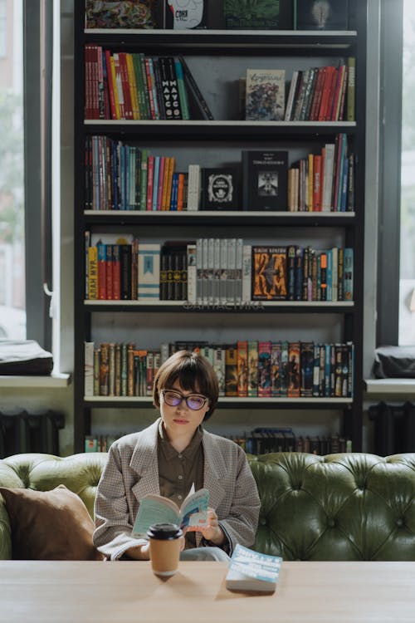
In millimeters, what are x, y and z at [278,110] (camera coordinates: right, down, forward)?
(311, -878, 3082)

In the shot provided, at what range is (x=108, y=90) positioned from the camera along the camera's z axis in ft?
9.96

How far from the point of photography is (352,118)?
304 centimetres

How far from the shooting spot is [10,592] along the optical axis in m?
1.34

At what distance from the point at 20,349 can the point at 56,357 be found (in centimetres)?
18

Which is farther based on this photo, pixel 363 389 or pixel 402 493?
pixel 363 389

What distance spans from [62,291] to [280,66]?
147 cm

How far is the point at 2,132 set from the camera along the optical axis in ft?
11.6

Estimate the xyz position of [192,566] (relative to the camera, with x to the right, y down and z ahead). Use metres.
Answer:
(-0.03, 0.54, 1.49)

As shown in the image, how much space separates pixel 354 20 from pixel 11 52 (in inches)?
66.5

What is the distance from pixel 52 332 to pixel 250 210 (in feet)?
3.93

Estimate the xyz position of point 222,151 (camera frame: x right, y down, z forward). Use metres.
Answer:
(0.07, -0.75, 3.32)

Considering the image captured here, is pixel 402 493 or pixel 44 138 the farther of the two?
pixel 44 138

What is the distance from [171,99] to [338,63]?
852 mm

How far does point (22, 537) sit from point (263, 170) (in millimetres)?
1874

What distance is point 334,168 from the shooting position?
3.06 metres

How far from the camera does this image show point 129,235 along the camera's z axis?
126 inches

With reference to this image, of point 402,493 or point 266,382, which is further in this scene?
point 266,382

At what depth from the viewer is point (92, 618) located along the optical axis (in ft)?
4.02

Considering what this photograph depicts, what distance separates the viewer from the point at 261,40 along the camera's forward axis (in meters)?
3.01

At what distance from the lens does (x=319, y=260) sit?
122 inches
